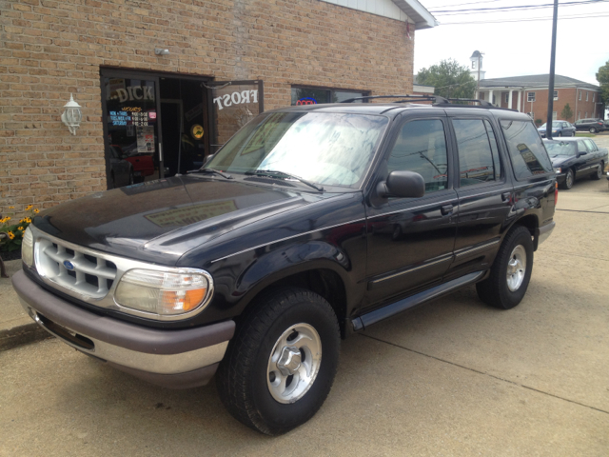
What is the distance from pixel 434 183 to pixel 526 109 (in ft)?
251

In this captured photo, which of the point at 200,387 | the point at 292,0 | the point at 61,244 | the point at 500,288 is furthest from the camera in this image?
the point at 292,0

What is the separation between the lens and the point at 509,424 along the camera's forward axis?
10.5 ft

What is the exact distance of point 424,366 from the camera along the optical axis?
13.1 feet

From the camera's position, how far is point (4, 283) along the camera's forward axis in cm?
534

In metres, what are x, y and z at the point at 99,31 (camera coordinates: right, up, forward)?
(-2.90, 2.78, 7.33)

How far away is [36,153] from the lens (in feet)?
22.7

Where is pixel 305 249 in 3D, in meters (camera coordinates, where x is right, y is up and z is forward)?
(0.01, -0.12, 2.96)

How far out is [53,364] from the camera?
153 inches

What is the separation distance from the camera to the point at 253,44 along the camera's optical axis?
9.32 m

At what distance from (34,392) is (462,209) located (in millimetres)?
3405

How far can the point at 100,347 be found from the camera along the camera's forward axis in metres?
2.59

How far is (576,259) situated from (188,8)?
701 cm

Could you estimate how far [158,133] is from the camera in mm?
8508

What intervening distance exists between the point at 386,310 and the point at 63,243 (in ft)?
7.12

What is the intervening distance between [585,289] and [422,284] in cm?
304

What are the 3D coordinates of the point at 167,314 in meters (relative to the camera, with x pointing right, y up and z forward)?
(-0.65, -0.41, 2.48)

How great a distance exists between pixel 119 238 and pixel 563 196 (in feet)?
50.0

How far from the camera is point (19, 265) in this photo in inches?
236

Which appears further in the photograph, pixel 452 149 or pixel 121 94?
pixel 121 94

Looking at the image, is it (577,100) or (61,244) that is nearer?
(61,244)

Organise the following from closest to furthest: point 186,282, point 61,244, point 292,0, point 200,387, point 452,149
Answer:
point 186,282 < point 61,244 < point 200,387 < point 452,149 < point 292,0

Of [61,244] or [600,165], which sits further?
[600,165]
